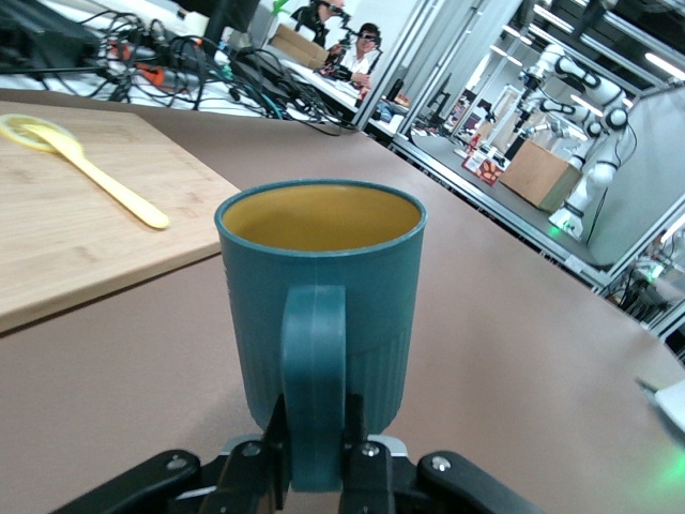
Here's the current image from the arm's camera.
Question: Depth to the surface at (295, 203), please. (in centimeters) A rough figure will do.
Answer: 19 cm

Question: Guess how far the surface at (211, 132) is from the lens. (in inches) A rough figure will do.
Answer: 26 in

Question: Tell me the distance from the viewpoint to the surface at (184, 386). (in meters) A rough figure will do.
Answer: 0.26 m

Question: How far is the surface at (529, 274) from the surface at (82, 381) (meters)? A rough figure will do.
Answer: 1.02 m

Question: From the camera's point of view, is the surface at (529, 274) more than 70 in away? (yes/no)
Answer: no

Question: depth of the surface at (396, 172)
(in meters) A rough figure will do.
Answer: 1.20 m

